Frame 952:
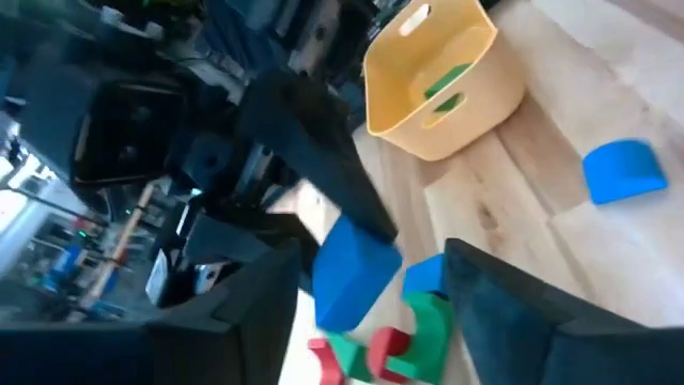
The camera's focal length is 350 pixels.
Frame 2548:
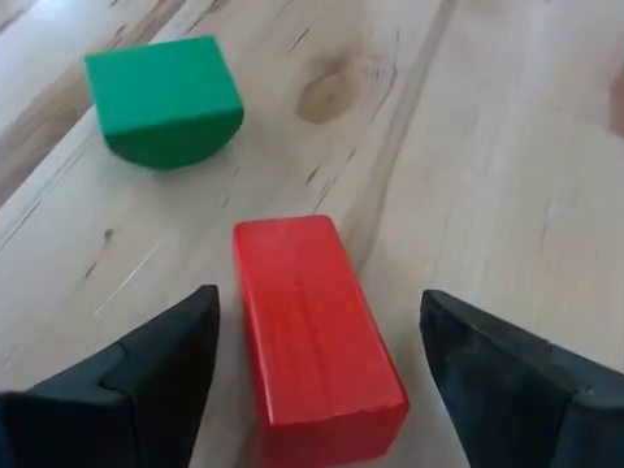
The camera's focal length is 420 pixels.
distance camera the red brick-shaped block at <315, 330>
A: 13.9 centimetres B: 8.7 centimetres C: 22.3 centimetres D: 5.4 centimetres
B
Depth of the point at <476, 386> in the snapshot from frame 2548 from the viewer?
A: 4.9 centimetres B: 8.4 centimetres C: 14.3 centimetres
B
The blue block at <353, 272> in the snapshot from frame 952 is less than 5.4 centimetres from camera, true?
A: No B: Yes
A
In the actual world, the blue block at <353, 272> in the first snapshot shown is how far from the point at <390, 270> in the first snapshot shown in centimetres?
1.4 centimetres.
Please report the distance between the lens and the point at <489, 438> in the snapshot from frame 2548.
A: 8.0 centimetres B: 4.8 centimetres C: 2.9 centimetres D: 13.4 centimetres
A
